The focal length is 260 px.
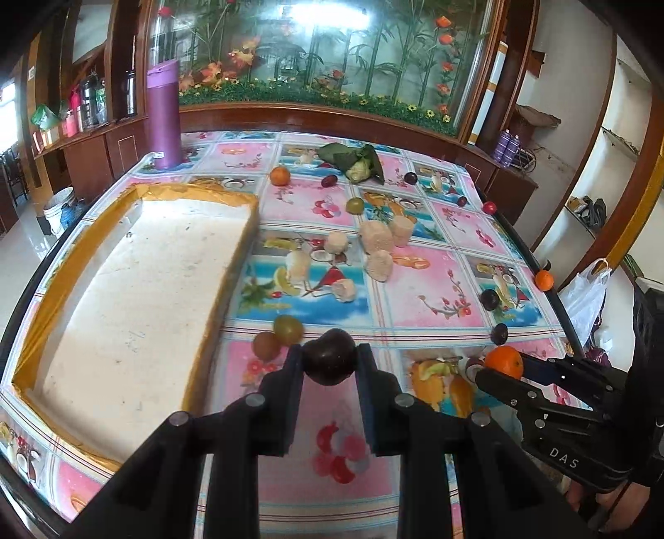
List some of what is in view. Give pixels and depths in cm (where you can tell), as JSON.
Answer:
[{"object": "purple flask", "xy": [163, 114], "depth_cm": 30.6}, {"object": "orange", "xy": [504, 362], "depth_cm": 14.6}, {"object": "leafy green vegetable", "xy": [360, 165], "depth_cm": 39.9}, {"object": "white foam tray", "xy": [137, 298], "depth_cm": 19.9}, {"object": "plastic bag", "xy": [587, 292]}, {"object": "dark plum", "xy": [330, 361], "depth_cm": 10.9}]

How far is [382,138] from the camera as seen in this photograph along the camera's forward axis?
3.684 ft

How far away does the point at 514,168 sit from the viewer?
44.04 inches

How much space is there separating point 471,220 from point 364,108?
1.01 m

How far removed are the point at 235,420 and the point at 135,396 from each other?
0.15 metres

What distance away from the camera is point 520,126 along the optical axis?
94.4 cm

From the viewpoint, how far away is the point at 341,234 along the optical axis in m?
0.28

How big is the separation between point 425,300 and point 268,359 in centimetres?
17.3

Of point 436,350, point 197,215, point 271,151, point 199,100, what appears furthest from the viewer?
point 199,100

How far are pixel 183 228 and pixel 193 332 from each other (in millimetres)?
149

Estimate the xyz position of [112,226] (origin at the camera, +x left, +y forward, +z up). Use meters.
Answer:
(0.259, 0.219, 0.072)

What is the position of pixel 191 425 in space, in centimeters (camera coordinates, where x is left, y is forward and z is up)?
(4.3, 6.3, -4.4)

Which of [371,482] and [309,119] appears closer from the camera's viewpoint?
[371,482]

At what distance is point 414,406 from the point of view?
0.07 metres

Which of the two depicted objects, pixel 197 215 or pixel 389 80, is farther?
pixel 389 80

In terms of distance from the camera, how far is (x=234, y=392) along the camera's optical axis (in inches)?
6.59

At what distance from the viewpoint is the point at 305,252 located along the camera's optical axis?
0.28 m

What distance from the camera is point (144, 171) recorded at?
1.201 ft
